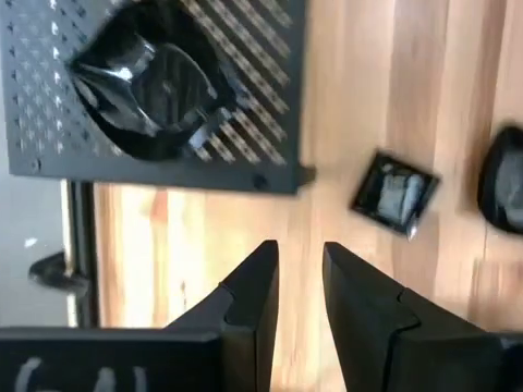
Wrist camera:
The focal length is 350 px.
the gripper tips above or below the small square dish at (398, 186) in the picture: Below.
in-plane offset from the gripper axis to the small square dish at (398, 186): 101 mm right, 42 mm down.
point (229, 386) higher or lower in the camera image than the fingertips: Lower.
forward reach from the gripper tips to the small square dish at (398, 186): 206 mm.
